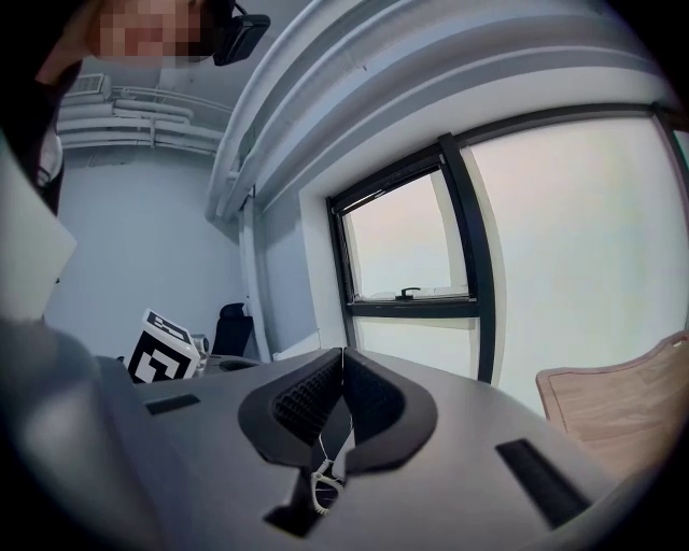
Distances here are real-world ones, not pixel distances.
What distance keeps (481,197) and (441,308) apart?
62.8 centimetres

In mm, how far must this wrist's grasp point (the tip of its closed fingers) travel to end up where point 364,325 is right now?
1189

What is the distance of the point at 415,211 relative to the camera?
910 mm

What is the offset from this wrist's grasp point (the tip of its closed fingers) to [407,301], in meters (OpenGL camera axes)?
(0.389, -0.128, -0.846)

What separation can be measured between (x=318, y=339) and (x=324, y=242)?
2.235 feet

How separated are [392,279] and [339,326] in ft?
1.724

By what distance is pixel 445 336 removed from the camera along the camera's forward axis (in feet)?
2.726

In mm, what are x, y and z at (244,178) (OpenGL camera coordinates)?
(-765, 721, -1026)

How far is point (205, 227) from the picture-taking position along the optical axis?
143.4 cm

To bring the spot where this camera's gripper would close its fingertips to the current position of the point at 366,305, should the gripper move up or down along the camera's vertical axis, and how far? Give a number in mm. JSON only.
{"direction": "down", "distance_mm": 180}

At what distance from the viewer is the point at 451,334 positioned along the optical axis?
0.804 m

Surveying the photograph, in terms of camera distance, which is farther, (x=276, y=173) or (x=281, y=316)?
(x=281, y=316)

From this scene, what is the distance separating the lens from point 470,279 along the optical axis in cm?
68.2

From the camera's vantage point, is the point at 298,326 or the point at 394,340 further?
the point at 298,326

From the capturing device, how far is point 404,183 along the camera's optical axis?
0.870 meters

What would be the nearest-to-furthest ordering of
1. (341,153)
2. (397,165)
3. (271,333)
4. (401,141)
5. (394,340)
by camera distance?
(401,141) < (341,153) < (397,165) < (394,340) < (271,333)

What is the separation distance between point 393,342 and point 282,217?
130.9 centimetres

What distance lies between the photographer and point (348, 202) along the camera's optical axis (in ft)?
3.794

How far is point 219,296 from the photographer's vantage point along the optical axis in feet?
4.799

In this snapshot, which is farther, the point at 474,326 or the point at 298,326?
the point at 298,326

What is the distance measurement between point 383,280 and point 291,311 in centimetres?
77.6

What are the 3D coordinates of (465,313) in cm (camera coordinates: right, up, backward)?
(62.0, -21.3, -71.4)

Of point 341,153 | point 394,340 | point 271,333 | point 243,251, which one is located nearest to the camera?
point 341,153

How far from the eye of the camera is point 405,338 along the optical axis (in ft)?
3.300

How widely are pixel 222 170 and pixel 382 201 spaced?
1159 millimetres

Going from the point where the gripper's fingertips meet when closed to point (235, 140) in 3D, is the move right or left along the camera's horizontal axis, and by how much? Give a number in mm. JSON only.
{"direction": "left", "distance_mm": 625}

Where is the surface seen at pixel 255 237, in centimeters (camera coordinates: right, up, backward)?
(-95.5, 37.5, -159.1)
